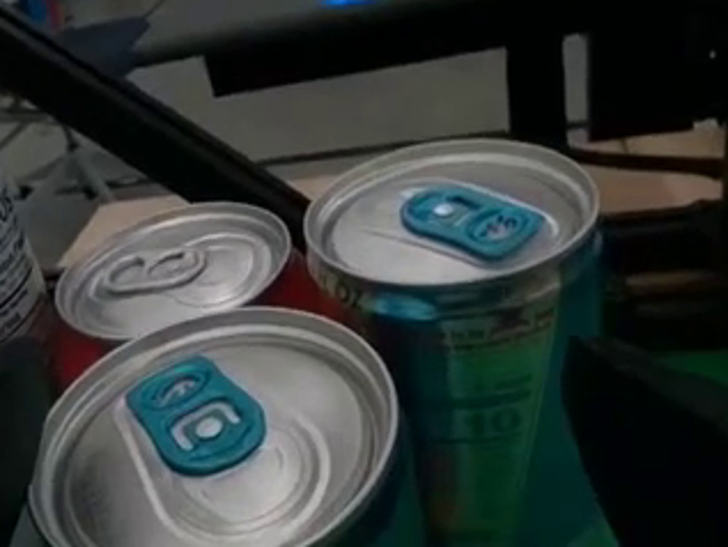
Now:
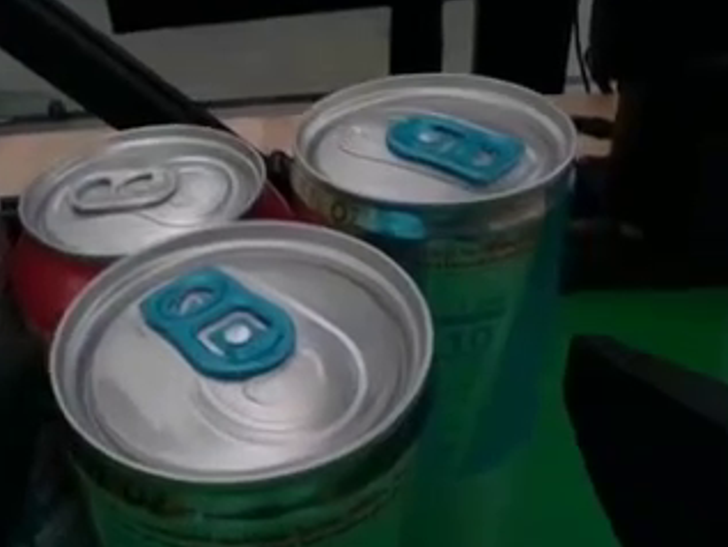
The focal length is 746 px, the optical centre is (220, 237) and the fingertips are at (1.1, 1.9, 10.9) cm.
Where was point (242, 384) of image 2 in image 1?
[207, 480]
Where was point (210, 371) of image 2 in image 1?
[178, 466]
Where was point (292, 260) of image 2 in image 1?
[282, 346]
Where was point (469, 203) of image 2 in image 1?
[476, 281]
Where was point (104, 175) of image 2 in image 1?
[139, 256]
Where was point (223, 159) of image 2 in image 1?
[256, 234]
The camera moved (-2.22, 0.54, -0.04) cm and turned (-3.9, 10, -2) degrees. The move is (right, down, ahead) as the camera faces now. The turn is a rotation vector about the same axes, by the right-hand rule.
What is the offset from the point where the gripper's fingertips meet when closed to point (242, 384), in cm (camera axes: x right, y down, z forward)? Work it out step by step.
Match in image 1: (207, 480)
Lens distortion: small
Without the rotation = (207, 480) rotated by (3.9, -10, 2) degrees = (69, 426)
Disparity in x = 69 - 242 = -173 px
Pixels from centre = 69 - 220 = -151 px
Depth = (focal length * move right - pixels from centre * move ahead) / disparity = (746 * (-2.22) - (-151) * (-0.04)) / (-173) = (-1656.12 - 6.04) / (-173) = -1662.16 / (-173) = 9.6 cm
Right of the camera = (x - centre x) * depth / focal length = (242 - 220) * 9.6 / 746 = 0.3 cm
Down from the camera = (y - centre y) * depth / focal length = (384 - 237) * 9.6 / 746 = 1.9 cm
From the fingertips = (right, down, depth) - fingertips = (0.3, 1.9, 9.6) - (1.1, 1.9, 10.9) = (-0.8, 0.0, -1.3) cm
Between the fingers? yes
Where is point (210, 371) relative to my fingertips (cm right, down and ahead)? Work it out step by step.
Match in image 1: (178, 466)
Lens distortion: small
Without the rotation = (178, 466) rotated by (3.9, -10, 2) degrees = (39, 413)
Disparity in x = 39 - 210 = -171 px
Pixels from centre = 39 - 220 = -181 px
Depth = (focal length * move right - pixels from centre * move ahead) / disparity = (746 * (-2.22) - (-181) * (-0.04)) / (-171) = (-1656.12 - 7.24) / (-171) = -1663.36 / (-171) = 9.7 cm
Right of the camera = (x - centre x) * depth / focal length = (210 - 220) * 9.7 / 746 = -0.1 cm
Down from the camera = (y - centre y) * depth / focal length = (371 - 237) * 9.7 / 746 = 1.7 cm
From the fingertips = (right, down, depth) - fingertips = (-0.1, 1.7, 9.7) - (1.1, 1.9, 10.9) = (-1.2, -0.2, -1.2) cm
Between the fingers? yes
